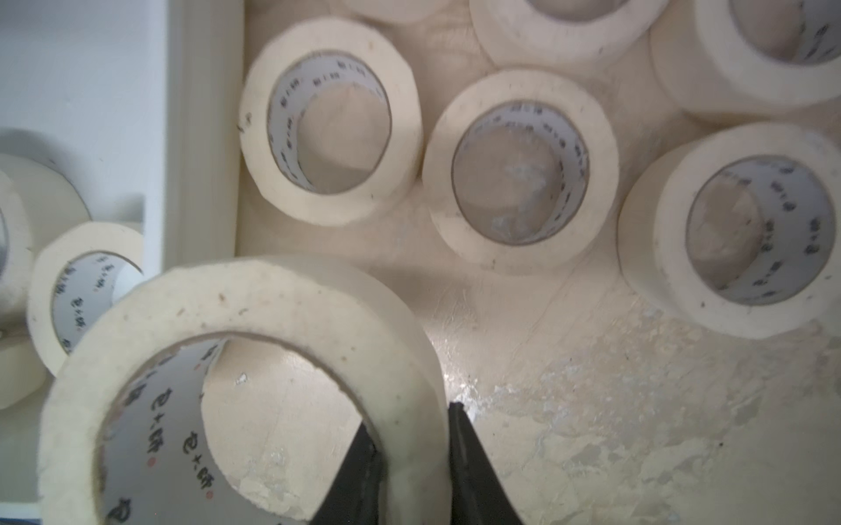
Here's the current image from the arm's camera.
To stop the removed roll at (532, 103) from being pushed sideways into the masking tape roll at (331, 51), which side of the removed roll at (532, 103) should a stopper go on, right or left, as the camera sees it?
A: left
B: right
Answer:
A
Does moving the removed roll at (532, 103) leftward, as the camera sees it, eat into the gap between it and the masking tape roll at (331, 51)?
A: yes
B: no
Answer:
A
